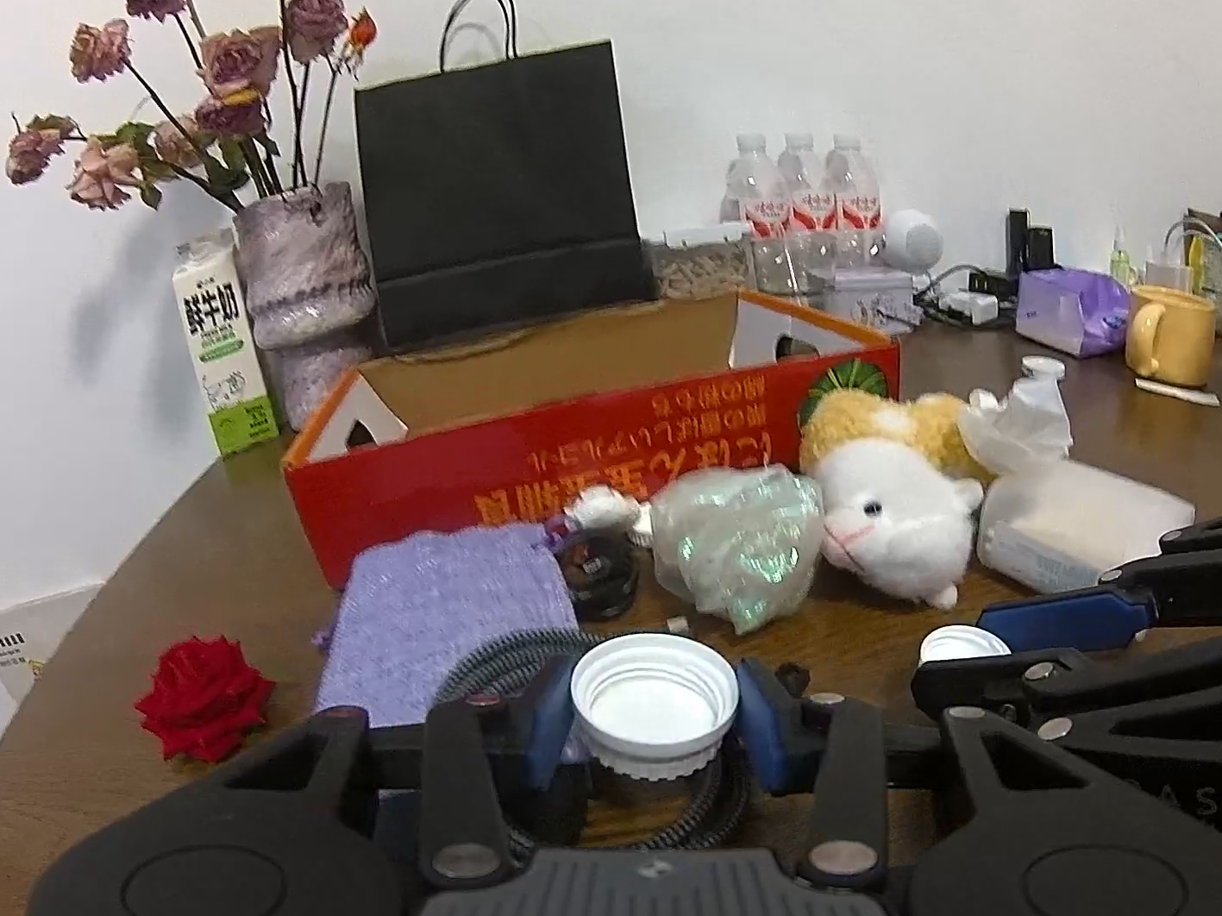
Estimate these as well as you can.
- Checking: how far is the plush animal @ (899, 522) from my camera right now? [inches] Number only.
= 8.8
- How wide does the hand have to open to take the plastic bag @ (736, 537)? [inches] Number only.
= 2.4
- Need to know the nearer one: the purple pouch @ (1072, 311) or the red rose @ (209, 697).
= red rose
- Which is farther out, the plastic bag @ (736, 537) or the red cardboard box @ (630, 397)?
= red cardboard box
